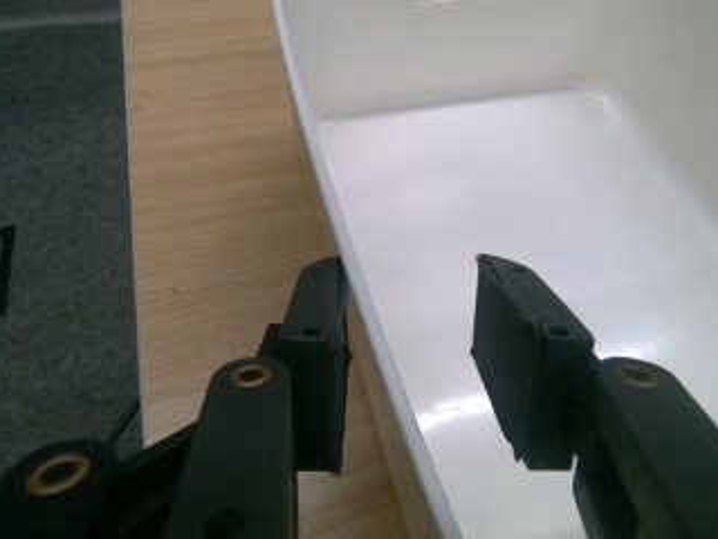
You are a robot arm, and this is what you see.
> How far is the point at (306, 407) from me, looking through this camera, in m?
0.074 meters
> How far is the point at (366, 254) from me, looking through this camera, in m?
0.212 meters
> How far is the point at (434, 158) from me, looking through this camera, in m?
0.245 meters
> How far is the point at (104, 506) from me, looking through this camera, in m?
0.053 meters
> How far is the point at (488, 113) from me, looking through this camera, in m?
0.264 meters
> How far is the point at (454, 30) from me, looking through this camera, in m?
0.241 meters
